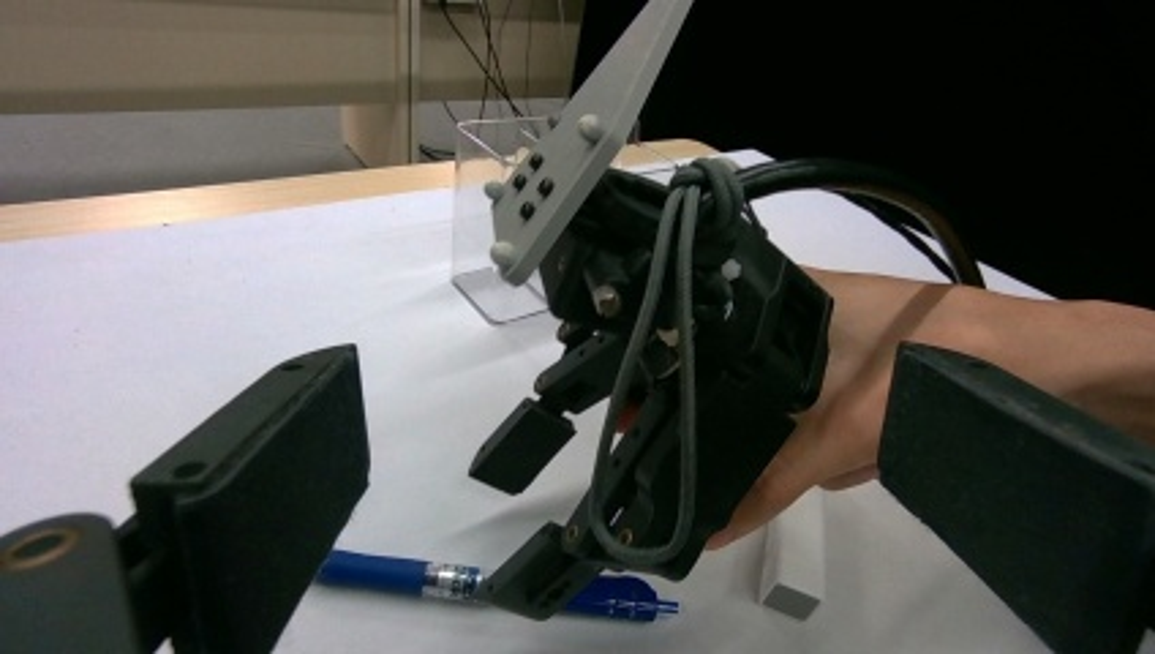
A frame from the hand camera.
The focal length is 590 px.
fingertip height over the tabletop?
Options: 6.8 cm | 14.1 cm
14.1 cm
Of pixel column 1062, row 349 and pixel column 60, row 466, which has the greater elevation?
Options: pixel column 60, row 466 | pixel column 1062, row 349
pixel column 1062, row 349
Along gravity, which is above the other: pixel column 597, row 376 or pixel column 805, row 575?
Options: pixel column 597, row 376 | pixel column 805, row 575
pixel column 597, row 376
